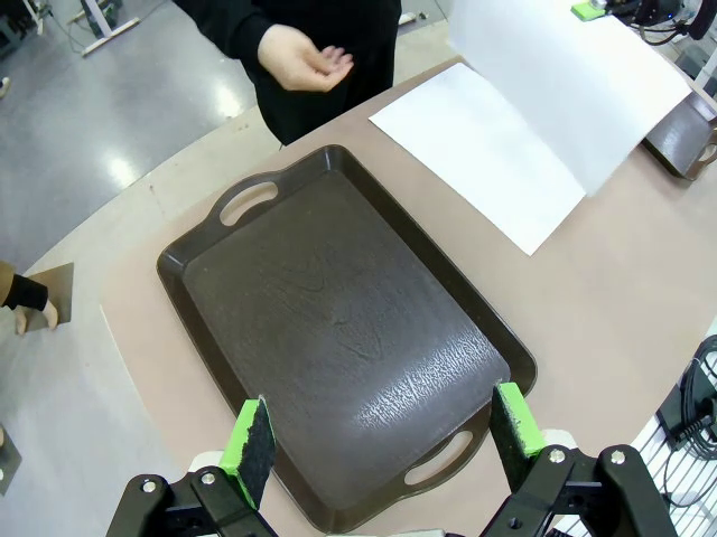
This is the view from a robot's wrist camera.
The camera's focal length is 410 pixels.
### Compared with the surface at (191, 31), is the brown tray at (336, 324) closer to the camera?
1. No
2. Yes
2

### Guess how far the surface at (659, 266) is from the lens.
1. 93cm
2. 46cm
2

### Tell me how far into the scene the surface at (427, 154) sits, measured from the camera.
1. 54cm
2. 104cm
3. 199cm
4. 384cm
1

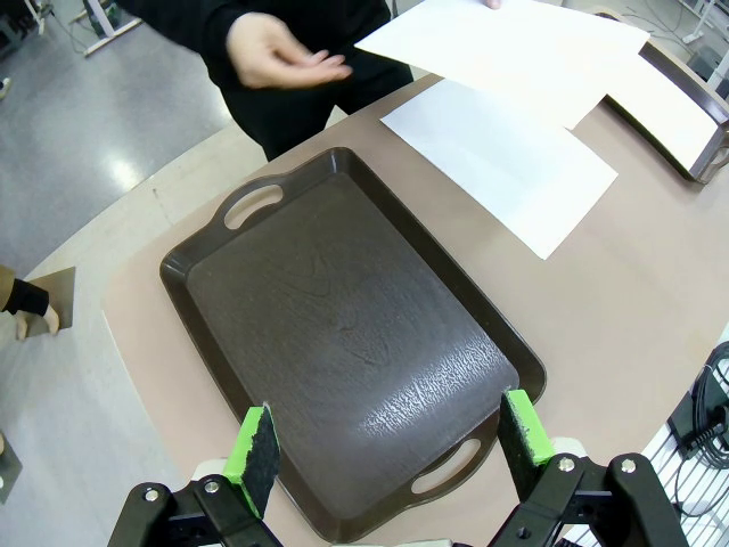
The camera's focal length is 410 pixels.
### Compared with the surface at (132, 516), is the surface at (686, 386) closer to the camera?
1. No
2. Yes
1

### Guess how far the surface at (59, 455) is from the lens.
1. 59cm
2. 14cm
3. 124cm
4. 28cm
3

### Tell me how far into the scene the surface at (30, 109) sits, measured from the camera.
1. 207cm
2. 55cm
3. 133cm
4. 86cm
1

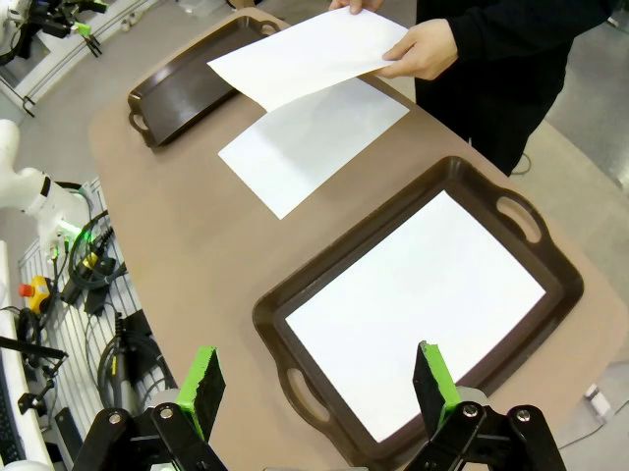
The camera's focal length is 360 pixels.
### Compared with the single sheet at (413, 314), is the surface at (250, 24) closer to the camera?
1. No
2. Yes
1

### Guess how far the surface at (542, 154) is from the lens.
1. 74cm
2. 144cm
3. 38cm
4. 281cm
2

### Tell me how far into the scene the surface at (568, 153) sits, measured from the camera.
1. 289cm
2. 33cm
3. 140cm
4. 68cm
3

